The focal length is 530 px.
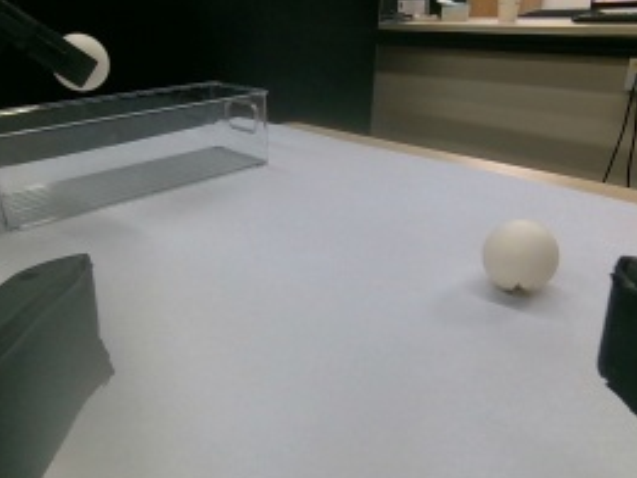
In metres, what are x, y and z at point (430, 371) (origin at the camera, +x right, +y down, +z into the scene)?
(0.049, 0.059, 0.236)

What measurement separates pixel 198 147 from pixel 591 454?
385 millimetres

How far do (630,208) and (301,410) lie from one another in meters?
0.323

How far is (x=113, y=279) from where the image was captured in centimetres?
31.9

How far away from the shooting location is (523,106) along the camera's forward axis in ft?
5.183

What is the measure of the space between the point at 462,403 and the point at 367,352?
50 mm

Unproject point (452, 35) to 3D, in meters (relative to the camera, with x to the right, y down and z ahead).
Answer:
(0.418, -0.637, 1.670)

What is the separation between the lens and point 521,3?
198.5cm

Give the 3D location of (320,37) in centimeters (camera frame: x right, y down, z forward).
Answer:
(0.5, -46.7, 122.9)

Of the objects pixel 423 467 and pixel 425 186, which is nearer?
pixel 423 467

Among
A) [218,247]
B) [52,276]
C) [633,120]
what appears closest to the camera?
[52,276]

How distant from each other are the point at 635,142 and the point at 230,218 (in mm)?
1367

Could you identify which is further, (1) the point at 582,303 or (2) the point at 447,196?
(2) the point at 447,196

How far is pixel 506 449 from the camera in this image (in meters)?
0.196

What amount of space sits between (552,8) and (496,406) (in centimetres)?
219.2

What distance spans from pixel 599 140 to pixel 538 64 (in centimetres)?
27.1

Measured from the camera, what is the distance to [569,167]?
5.058ft

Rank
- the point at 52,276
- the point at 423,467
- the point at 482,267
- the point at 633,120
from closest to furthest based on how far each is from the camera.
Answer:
the point at 52,276
the point at 423,467
the point at 482,267
the point at 633,120

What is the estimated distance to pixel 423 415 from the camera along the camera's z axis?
21.2 centimetres

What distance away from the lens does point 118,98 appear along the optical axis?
49.8 centimetres

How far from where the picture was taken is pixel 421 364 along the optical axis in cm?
24.1

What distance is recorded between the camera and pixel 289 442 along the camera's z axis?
199mm

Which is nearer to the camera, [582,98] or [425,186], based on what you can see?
[425,186]
